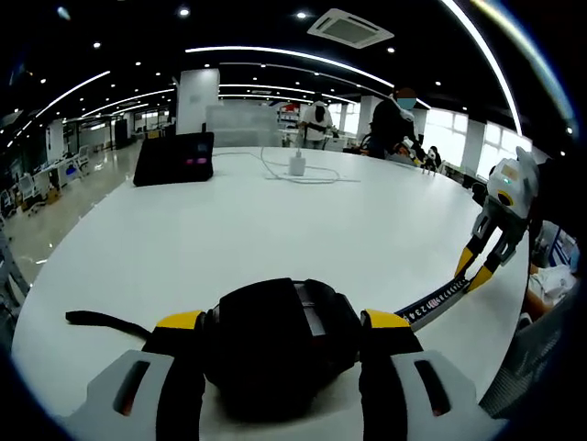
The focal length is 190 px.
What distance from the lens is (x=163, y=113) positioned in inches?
156.64

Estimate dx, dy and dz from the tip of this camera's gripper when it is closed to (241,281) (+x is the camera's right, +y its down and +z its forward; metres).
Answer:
(-0.054, 0.004, 0.083)

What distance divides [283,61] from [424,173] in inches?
180.24

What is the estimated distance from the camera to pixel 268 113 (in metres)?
1.07

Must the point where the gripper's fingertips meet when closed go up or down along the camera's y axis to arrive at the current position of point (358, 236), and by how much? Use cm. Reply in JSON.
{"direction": "up", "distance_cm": 3.7}

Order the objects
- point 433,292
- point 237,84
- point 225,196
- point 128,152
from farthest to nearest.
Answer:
point 237,84 > point 128,152 > point 225,196 > point 433,292

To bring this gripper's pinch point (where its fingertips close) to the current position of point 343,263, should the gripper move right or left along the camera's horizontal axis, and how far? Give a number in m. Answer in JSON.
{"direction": "right", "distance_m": 0.067}

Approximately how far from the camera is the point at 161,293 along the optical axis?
0.16 metres

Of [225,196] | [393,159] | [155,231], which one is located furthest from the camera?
[393,159]

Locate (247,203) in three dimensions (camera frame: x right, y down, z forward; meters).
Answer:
(-0.081, -0.038, 0.371)

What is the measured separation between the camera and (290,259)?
0.785ft

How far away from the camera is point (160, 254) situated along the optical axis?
0.696ft

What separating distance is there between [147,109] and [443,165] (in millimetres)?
8301

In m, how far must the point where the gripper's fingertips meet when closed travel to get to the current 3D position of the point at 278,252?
0.14

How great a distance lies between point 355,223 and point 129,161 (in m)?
5.05

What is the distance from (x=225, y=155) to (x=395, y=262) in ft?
2.54

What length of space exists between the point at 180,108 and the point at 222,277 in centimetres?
500.3

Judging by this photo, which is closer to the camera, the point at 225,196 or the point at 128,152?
the point at 225,196

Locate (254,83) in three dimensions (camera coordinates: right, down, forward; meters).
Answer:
(-1.121, -4.575, 5.090)

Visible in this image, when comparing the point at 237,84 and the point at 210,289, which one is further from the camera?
the point at 237,84

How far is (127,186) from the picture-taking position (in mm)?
412

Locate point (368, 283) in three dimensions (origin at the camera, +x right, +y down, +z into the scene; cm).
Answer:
(9.5, 7.2, 21.1)

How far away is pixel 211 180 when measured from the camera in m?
0.48

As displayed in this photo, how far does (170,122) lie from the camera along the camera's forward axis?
155.61 inches

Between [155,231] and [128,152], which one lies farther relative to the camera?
[128,152]

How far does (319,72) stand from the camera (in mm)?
3881

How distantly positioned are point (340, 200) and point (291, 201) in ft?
0.39
